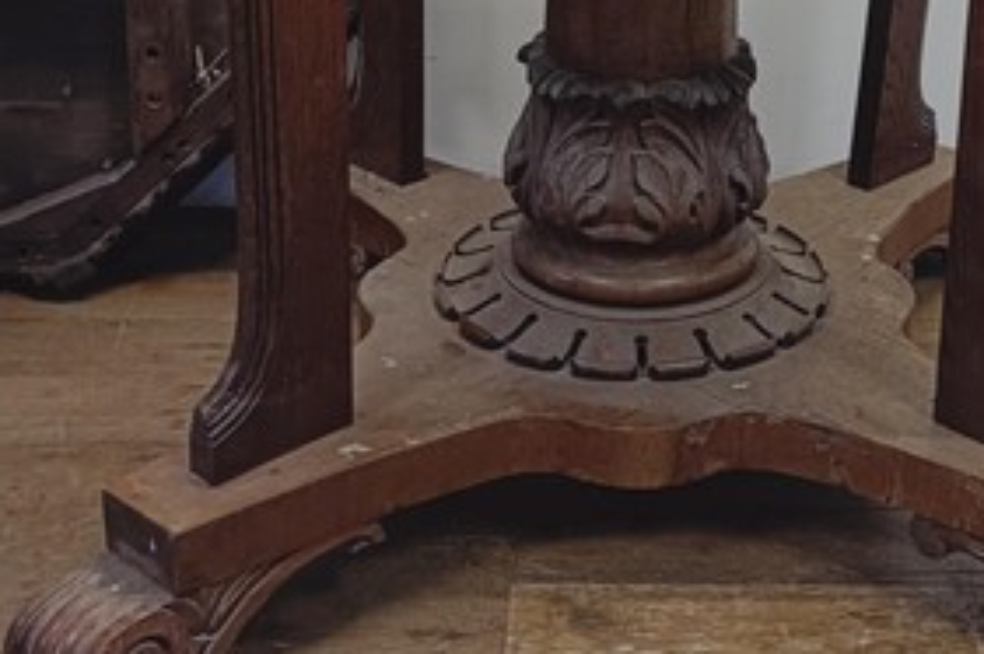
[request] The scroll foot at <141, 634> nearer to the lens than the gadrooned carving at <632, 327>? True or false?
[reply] True
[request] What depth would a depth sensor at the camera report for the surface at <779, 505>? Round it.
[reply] Approximately 2.5 metres
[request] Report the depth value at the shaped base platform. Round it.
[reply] Approximately 2.3 metres
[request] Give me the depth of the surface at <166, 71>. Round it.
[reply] Approximately 2.8 metres
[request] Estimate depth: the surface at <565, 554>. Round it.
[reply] Approximately 2.4 metres
